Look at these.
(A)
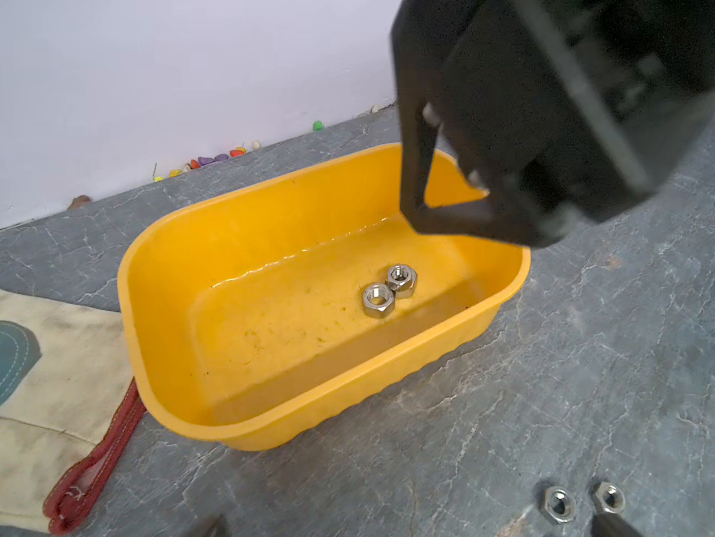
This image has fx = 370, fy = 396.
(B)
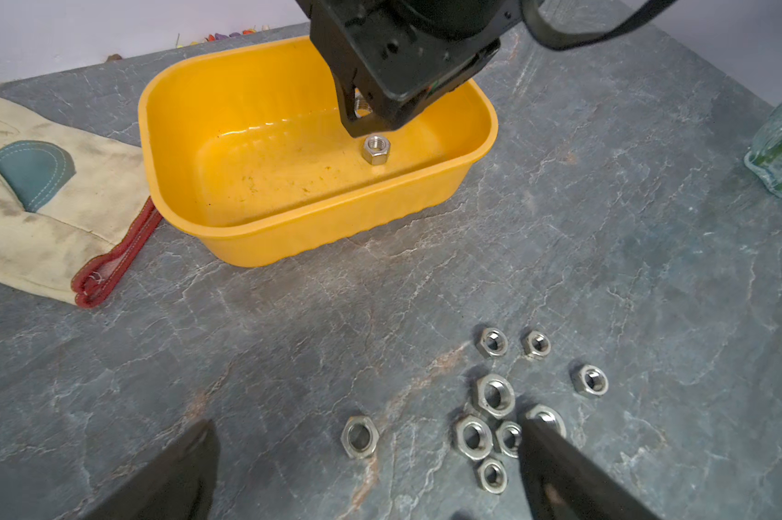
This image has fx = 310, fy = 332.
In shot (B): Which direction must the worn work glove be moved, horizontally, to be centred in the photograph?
right
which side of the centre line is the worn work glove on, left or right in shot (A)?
left
